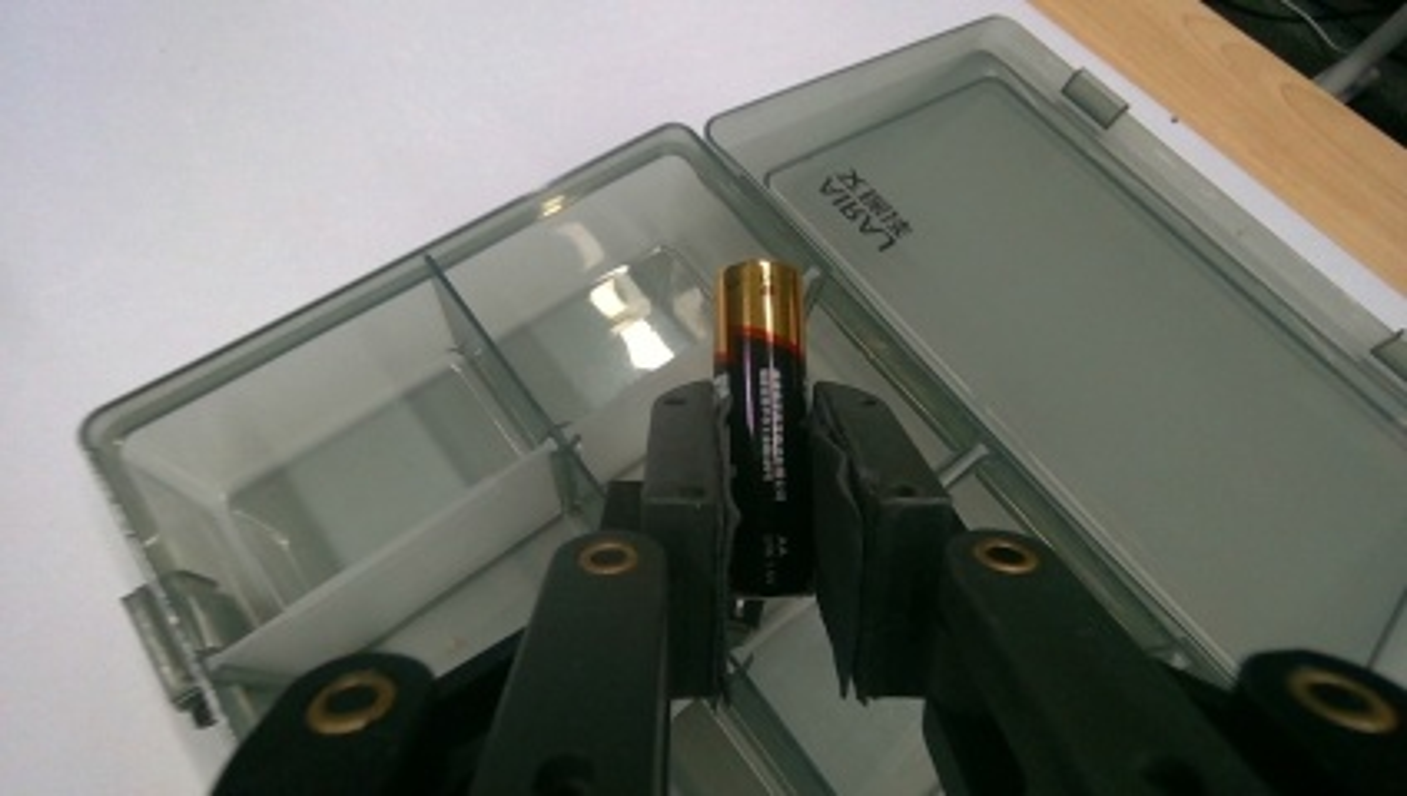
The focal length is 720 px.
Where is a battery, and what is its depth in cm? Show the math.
Pixel: (758, 336)
Endpoints: (756, 260), (767, 594)
Span in pixels = √((767 − 756)² + (594 − 260)²) = 334 px
Actual span ≈ 4.8 cm
Distance from the camera = focal length × actual span ÷ span in pixels = 720 × 4.8 ÷ 334 = 10.3 cm
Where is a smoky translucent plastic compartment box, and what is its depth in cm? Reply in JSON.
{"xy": [1136, 379], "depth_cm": 19.6}
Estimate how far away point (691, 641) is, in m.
0.078
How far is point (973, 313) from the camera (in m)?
0.191
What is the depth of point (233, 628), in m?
0.125
